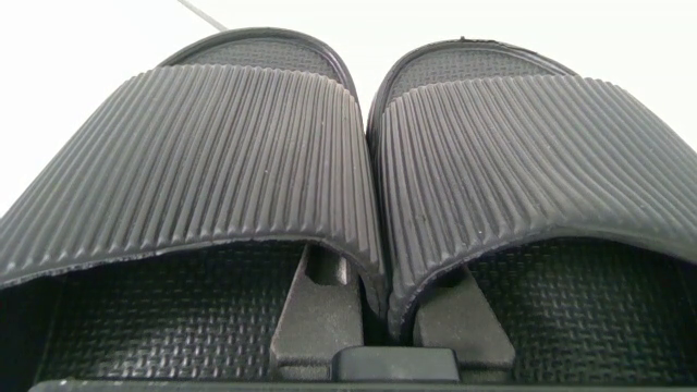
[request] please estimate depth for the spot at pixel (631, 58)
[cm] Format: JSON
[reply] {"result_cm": 27.1}
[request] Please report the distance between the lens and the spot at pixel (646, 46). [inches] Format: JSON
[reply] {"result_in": 10.8}
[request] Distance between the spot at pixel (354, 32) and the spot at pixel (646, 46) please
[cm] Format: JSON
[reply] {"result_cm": 22.9}
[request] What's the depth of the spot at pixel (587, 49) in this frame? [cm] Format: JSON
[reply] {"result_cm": 27.6}
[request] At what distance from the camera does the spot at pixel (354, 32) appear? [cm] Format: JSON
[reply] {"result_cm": 29.8}
